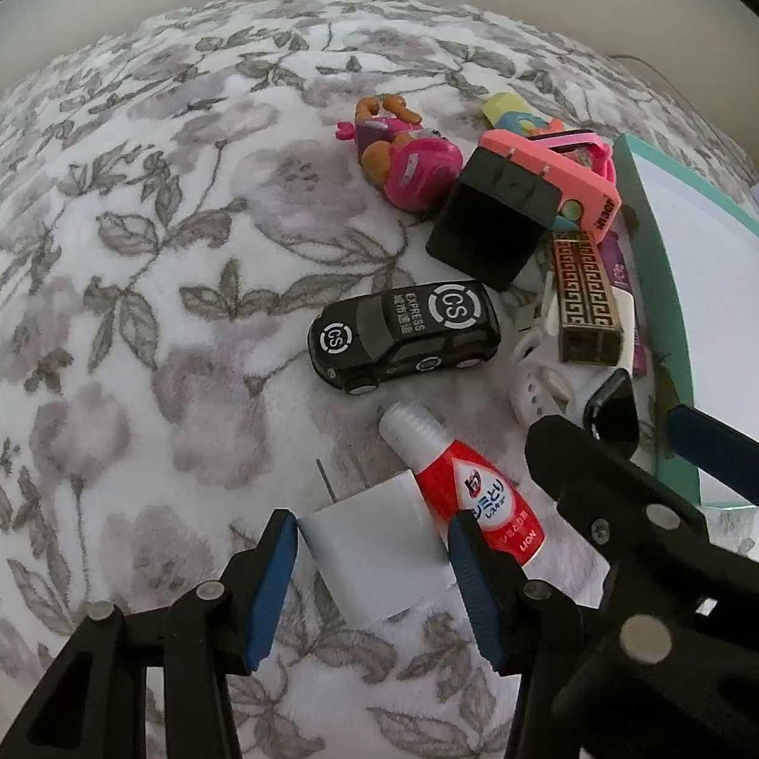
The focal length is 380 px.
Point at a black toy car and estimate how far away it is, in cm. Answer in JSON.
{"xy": [365, 339], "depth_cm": 13.2}
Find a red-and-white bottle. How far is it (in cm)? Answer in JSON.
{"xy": [454, 478], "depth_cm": 12.7}
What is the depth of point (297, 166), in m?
0.16
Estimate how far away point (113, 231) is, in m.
0.15
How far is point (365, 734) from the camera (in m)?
0.13
